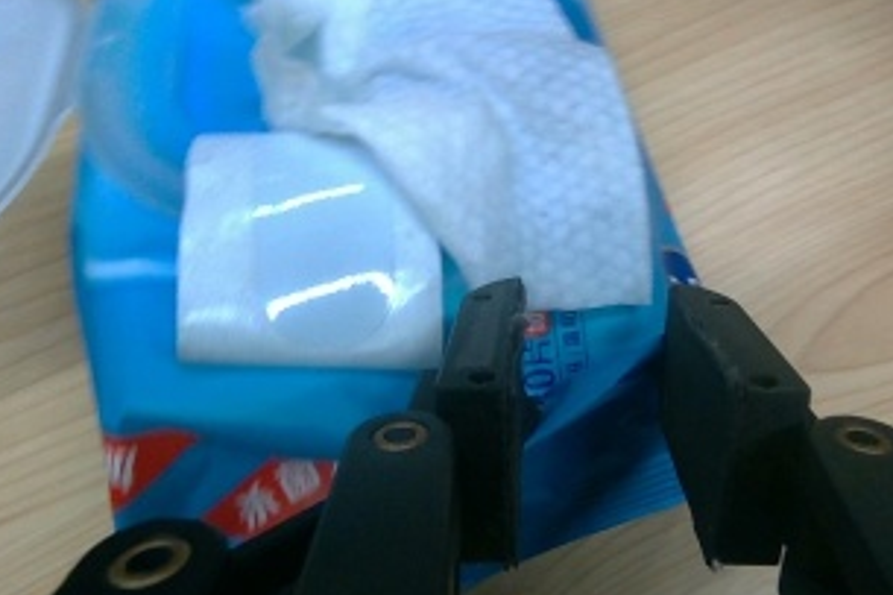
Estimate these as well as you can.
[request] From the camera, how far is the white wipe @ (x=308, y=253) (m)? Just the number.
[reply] 0.118
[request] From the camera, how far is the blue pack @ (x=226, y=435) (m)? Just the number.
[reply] 0.114
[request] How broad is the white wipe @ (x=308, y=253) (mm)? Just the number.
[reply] 47
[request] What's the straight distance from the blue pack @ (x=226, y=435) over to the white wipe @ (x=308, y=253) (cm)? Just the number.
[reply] 3.6
